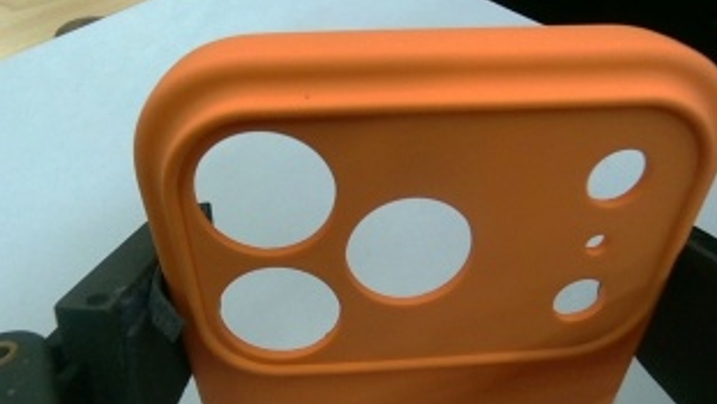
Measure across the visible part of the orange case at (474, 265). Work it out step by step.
Real span: about 7.1 cm
Edges: (167, 273), (672, 261)
Span in the image = sqrt((672 - 167)^2 + (273 - 261)^2) = 505 px
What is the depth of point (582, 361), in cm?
7.8
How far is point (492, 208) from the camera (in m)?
0.063
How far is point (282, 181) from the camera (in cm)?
27.0
